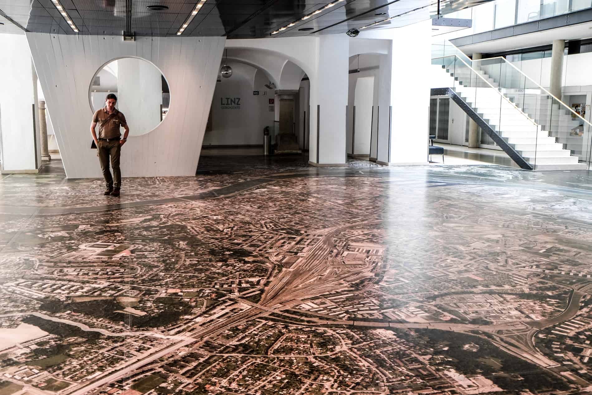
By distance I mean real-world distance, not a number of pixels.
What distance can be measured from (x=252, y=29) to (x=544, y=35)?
11.1 meters

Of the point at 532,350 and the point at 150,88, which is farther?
the point at 150,88

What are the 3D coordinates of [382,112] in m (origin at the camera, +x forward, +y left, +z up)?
(15.48, -2.52, 2.46)

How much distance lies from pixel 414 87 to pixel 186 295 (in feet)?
39.7

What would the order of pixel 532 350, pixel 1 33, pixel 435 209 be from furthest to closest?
pixel 1 33
pixel 435 209
pixel 532 350

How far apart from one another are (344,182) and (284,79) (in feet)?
26.6

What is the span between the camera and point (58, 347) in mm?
3531

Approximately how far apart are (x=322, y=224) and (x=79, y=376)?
4.66 meters

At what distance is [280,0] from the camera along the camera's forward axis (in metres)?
8.45

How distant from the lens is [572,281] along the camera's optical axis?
5043 mm

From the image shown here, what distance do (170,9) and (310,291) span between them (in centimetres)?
610

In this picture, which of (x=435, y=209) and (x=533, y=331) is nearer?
(x=533, y=331)

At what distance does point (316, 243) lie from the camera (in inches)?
252

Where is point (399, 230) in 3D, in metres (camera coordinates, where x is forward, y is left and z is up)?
(7.08, -1.37, -0.44)

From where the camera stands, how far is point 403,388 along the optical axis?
302 cm

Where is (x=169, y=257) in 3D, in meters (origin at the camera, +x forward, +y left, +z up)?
(5.72, 1.36, -0.64)

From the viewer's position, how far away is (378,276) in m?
5.12

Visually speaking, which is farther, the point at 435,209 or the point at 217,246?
the point at 435,209

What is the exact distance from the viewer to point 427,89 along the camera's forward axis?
15258mm

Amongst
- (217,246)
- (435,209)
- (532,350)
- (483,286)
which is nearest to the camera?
(532,350)

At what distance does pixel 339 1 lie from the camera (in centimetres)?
888

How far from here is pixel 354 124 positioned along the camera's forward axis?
18.5 meters

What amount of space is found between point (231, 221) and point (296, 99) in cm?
1532
